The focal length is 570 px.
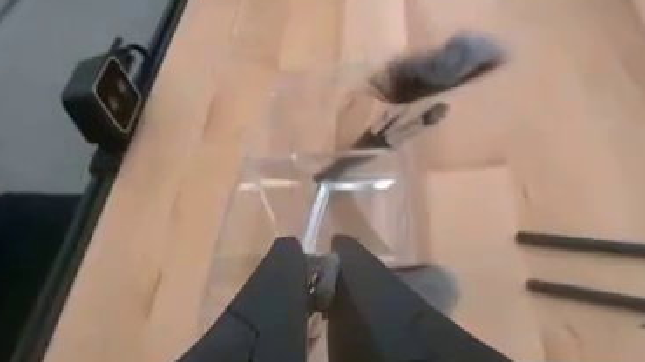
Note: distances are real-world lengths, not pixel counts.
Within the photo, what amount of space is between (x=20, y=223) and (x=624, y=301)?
0.540 metres

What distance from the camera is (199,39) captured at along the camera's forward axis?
18.18 inches

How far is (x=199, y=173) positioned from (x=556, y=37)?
0.239 m

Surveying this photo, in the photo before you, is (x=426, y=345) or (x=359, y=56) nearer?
(x=426, y=345)

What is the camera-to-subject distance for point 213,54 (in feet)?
1.446

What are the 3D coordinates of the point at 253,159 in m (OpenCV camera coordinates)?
(-0.044, -0.014, 0.353)

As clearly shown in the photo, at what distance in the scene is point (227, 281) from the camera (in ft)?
0.971

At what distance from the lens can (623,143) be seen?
0.304 metres

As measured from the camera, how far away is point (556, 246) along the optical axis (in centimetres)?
27.3

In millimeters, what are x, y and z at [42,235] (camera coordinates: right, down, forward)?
(-284, 56, 546)

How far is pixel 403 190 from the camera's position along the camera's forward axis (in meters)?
0.312

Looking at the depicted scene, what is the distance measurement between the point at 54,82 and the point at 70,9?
22.58 inches

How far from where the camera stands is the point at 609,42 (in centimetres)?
35.5

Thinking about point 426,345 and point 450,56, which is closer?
point 426,345

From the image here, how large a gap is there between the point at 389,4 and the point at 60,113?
174.2 centimetres

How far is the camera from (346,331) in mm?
81

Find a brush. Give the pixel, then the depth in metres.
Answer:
(323, 279), 0.090 metres

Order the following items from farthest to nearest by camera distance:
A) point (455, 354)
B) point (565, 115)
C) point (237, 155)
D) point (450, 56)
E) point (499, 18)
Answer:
point (499, 18) > point (237, 155) > point (565, 115) > point (450, 56) > point (455, 354)
